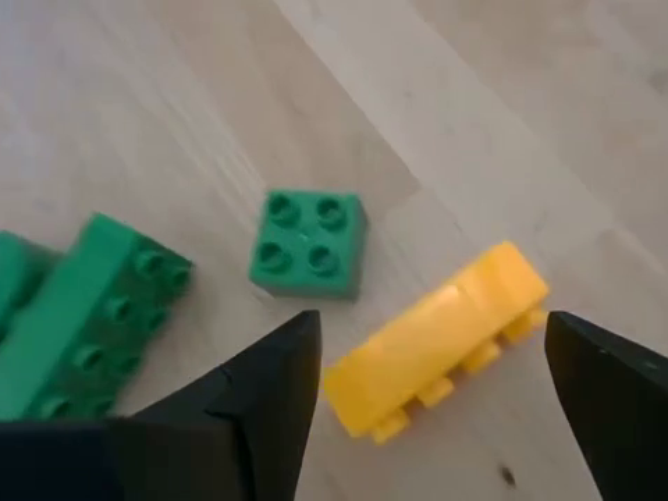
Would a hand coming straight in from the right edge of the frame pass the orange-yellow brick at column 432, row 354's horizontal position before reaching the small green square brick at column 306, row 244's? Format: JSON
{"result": "yes"}
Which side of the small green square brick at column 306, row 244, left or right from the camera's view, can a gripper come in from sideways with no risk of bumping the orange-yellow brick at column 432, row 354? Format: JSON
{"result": "left"}
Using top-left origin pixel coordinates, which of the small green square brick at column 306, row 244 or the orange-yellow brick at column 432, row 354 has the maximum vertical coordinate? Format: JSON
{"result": "the orange-yellow brick"}
